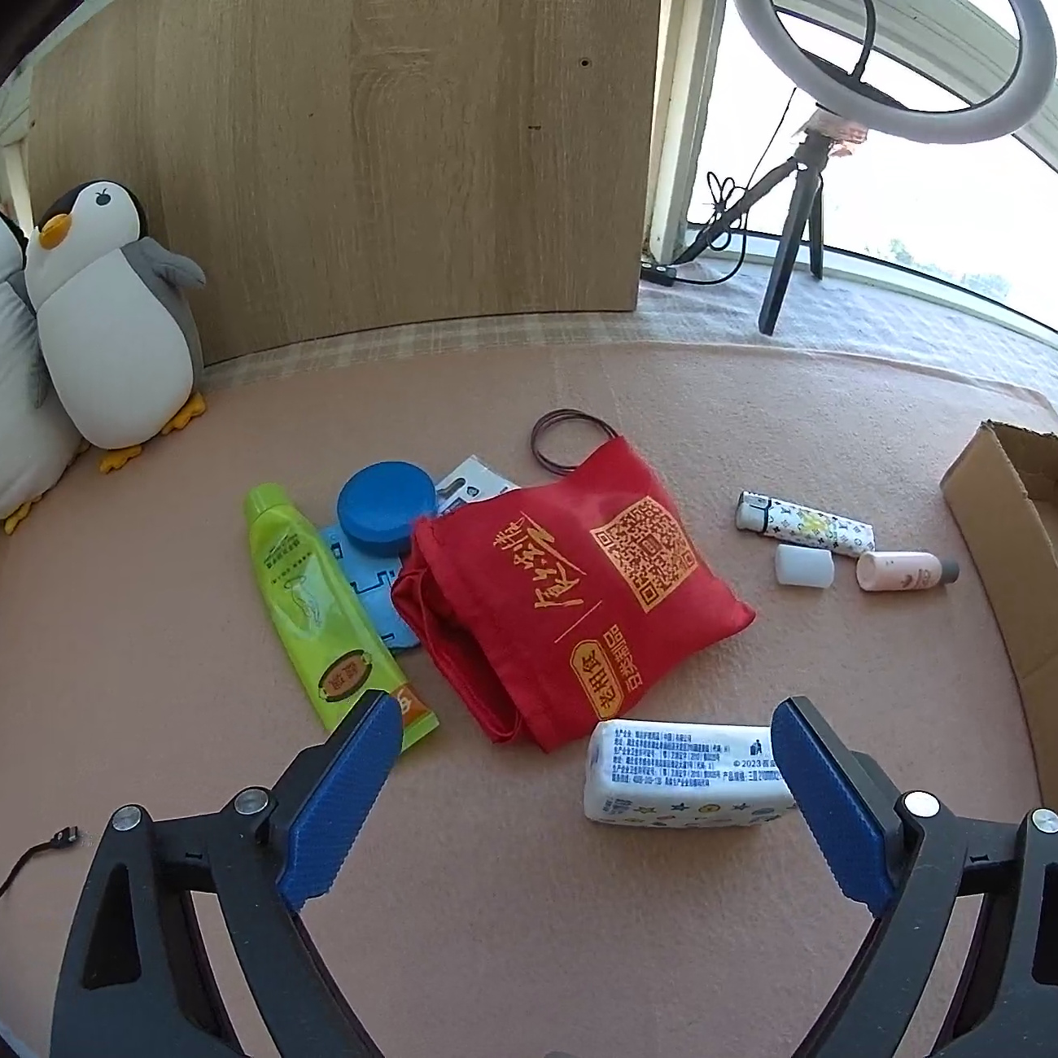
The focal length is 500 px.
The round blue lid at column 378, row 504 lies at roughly 8.9 inches from the camera.
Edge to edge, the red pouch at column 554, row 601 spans 4.3 inches.
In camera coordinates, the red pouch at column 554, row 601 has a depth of 6.9 inches.
